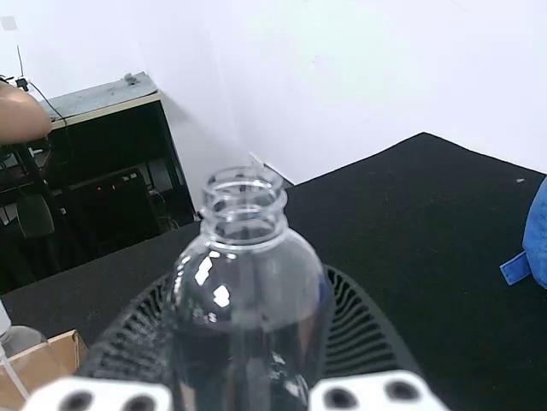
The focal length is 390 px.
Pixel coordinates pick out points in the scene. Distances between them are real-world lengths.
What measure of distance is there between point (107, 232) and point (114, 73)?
73.6cm

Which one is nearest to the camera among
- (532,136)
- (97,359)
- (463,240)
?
(97,359)

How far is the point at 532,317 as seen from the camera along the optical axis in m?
0.272

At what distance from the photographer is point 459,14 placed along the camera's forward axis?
496 millimetres

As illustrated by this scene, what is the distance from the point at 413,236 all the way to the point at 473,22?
0.304m

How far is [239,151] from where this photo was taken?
5.525 ft

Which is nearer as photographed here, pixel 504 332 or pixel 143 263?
pixel 504 332

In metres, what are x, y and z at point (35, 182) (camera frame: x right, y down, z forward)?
(-0.726, -0.058, 1.213)

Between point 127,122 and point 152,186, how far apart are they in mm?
299

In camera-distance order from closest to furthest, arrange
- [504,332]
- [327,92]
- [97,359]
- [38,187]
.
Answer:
[97,359]
[504,332]
[327,92]
[38,187]

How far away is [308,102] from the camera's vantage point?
0.939 meters

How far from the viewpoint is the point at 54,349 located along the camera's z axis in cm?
27.6

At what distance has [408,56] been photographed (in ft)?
1.968

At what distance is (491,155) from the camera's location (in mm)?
527

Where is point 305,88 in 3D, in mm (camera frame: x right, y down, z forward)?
(89, -269, 926)

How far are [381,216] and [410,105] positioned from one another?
30.7 centimetres

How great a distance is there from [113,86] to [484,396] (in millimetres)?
1862

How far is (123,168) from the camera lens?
65.92 inches

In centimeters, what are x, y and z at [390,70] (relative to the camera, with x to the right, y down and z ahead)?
(20.2, -21.7, 64.7)

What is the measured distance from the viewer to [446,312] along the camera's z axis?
0.950 feet

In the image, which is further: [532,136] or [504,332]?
[532,136]

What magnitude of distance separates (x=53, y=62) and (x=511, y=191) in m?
1.875

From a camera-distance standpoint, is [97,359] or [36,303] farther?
[36,303]
